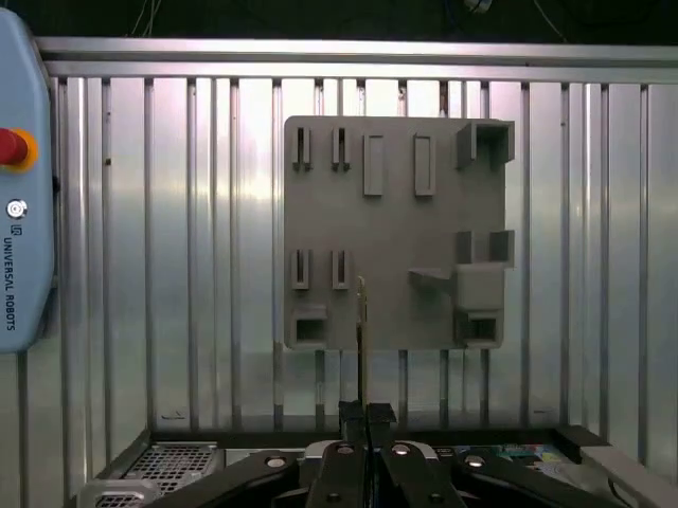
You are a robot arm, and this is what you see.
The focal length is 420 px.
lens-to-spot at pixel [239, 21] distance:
120 cm.
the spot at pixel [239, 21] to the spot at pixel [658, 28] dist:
125 cm.
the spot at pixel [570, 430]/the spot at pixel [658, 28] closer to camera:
The spot at pixel [570, 430].
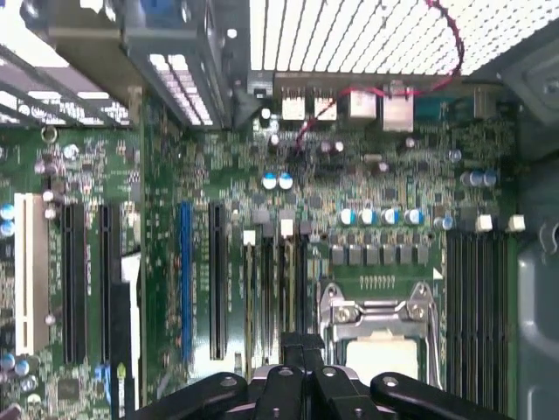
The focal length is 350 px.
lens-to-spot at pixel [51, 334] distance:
20 cm.
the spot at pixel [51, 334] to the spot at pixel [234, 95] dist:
17 cm.
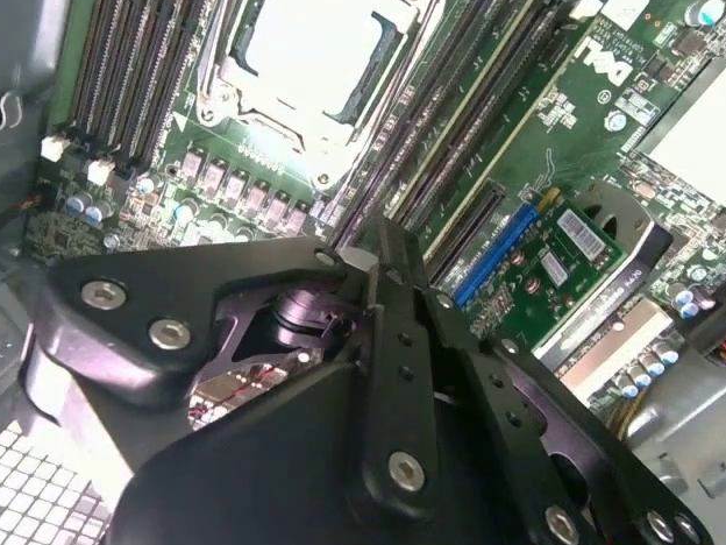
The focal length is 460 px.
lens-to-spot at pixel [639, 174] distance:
20 cm.
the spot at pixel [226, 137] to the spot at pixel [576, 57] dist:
15 cm.
